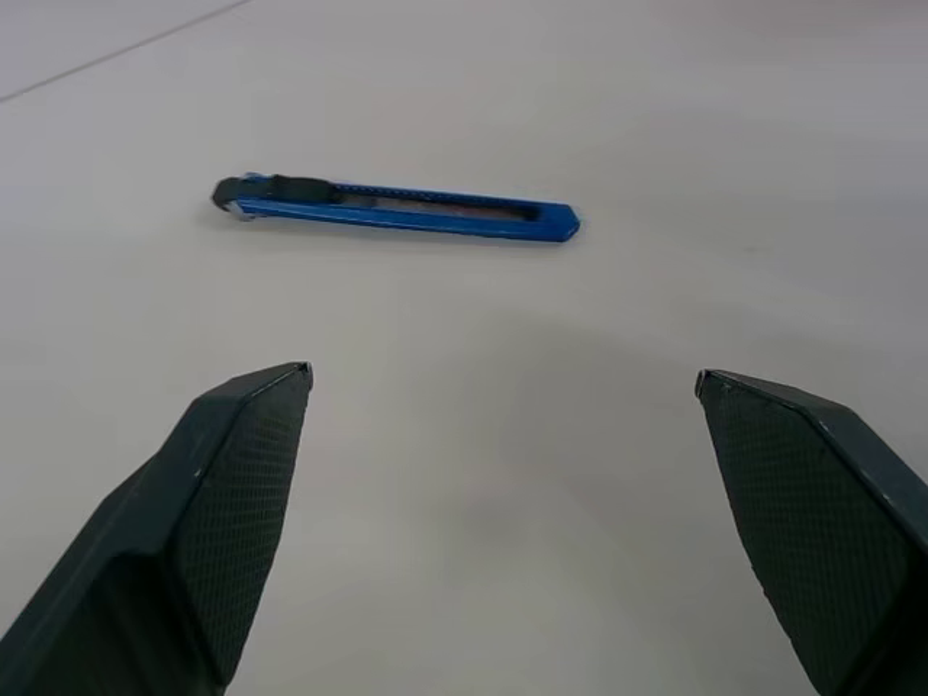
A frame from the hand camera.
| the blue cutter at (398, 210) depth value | 187 mm |
